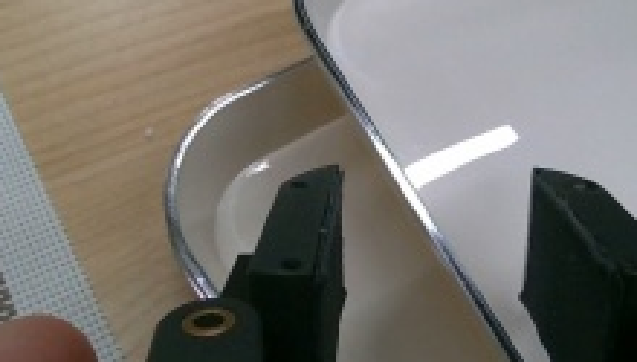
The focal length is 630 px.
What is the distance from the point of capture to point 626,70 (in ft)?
0.555

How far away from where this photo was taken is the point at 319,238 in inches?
3.24

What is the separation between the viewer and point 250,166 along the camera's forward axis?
158 millimetres

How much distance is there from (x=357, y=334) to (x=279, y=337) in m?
0.065

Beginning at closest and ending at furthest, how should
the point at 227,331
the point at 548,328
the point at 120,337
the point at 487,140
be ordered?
the point at 227,331, the point at 548,328, the point at 120,337, the point at 487,140

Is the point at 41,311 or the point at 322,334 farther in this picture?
the point at 41,311

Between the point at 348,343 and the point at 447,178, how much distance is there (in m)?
0.045

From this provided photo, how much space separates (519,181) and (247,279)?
0.312 feet

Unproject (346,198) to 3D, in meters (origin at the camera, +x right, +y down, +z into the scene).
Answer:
(0.007, 0.004, 0.153)

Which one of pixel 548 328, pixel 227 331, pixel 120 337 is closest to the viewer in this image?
pixel 227 331

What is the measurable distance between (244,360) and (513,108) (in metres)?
0.123

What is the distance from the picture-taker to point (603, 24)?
0.177m

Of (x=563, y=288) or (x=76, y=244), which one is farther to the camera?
(x=76, y=244)

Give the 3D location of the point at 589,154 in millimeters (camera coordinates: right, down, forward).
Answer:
(71, -7, 158)

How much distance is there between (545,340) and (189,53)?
0.419 feet

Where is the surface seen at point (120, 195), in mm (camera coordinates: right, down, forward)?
(-46, 3, 154)

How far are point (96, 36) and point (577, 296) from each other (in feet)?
0.491

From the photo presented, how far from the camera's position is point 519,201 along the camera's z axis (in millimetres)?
147

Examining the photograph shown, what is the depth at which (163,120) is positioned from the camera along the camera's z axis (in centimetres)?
16.7

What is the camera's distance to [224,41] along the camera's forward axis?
0.185 m

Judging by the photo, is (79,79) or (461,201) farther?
(79,79)

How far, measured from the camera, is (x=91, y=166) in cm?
15.7

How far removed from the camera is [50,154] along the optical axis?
0.520ft
